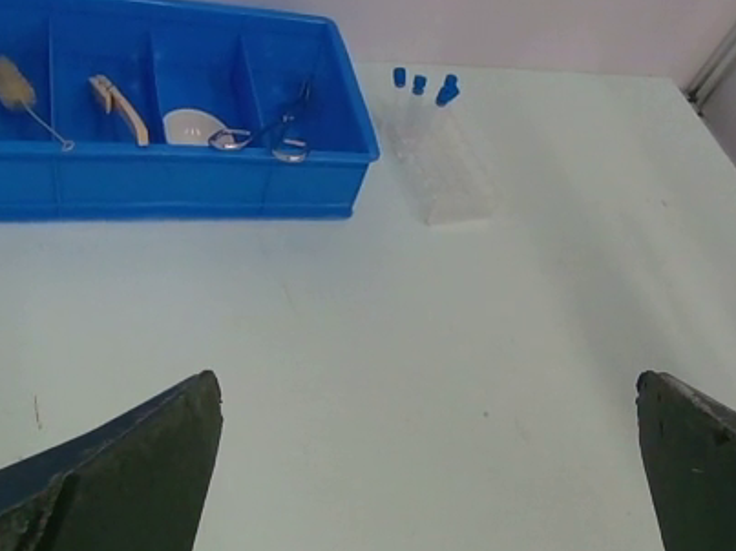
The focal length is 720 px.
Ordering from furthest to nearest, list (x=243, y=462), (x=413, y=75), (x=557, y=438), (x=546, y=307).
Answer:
(x=413, y=75) → (x=546, y=307) → (x=557, y=438) → (x=243, y=462)

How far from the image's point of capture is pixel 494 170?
784 mm

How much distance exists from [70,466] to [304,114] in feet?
2.197

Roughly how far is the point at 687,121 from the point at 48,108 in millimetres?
787

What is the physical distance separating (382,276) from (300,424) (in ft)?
0.554

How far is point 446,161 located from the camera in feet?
2.530

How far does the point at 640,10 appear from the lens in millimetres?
894

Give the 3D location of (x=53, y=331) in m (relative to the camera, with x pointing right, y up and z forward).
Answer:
(-0.228, -0.041, 0.541)

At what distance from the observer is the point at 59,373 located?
20.57 inches

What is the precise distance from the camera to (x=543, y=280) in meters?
0.705

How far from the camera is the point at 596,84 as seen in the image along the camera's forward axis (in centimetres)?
94.7

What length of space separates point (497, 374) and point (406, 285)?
11.6 centimetres

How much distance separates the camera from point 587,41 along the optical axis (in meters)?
0.912

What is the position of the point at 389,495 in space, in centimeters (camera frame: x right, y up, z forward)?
(1.7, -16.5, 53.0)

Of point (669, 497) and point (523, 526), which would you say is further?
point (523, 526)

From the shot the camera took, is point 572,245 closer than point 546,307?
No

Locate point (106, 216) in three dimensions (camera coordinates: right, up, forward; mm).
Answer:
(-212, 48, 607)

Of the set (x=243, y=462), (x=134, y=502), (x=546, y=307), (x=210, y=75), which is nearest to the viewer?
(x=134, y=502)

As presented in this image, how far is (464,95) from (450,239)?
9.18 inches

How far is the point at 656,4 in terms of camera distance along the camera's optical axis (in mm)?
893

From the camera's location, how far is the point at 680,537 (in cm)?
11.6

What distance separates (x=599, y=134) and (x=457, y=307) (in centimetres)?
37.3

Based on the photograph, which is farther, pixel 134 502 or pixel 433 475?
pixel 433 475
